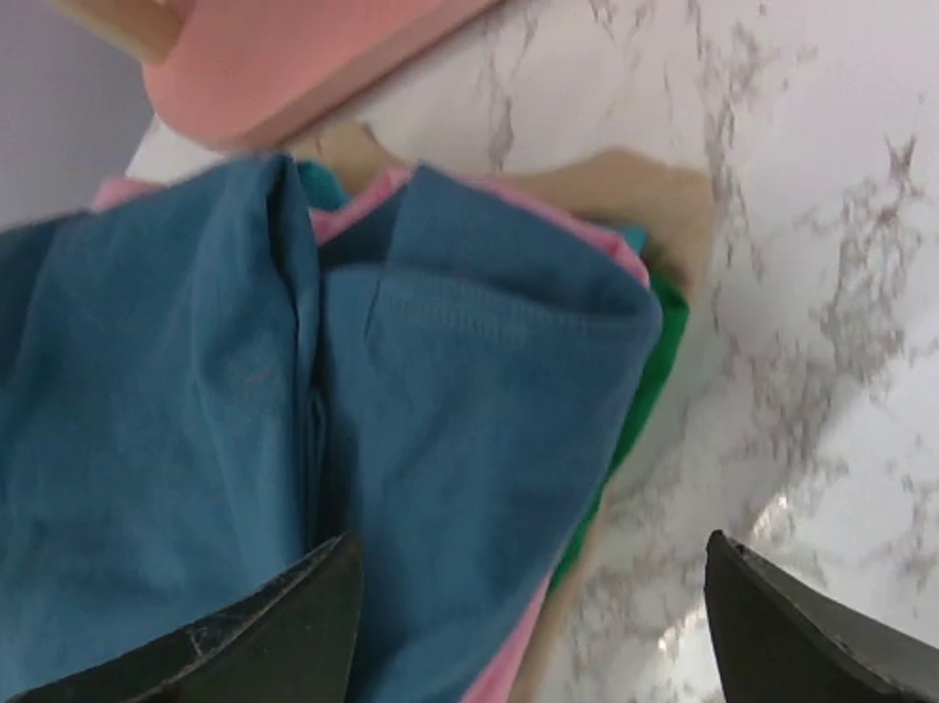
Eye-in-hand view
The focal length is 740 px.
**my fingertips and the tan cloth at (613, 187): how far apart? Round it.**
About 0.17 meters from the tan cloth at (613, 187).

